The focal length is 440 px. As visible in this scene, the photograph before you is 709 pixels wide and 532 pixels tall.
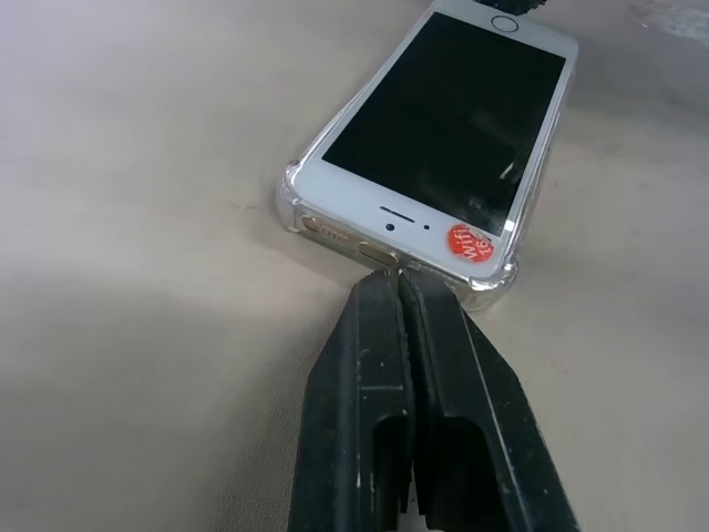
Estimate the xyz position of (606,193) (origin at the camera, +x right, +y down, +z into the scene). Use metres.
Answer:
(0.080, -0.024, 0.138)

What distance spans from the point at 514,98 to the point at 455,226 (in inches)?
2.39

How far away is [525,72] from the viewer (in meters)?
0.150

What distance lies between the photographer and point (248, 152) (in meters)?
0.125

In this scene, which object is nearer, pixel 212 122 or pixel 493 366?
pixel 493 366

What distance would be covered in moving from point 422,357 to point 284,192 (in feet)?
0.198

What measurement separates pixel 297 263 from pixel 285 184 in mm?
20

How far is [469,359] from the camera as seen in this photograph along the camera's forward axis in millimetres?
65

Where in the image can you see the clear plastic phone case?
[289,191]

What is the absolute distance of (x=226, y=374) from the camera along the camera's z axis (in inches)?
3.56

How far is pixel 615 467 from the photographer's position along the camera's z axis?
0.299 feet

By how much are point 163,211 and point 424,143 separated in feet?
0.241

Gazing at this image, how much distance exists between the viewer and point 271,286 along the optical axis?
0.342 feet

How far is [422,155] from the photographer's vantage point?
0.123 meters

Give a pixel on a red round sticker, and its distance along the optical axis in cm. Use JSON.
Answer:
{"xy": [468, 242], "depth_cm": 10.9}

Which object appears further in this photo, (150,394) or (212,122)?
(212,122)

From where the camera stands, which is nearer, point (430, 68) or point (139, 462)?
point (139, 462)

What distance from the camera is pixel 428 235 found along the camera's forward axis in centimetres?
10.8

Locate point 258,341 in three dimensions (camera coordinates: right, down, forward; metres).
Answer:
(-0.021, 0.016, 0.096)
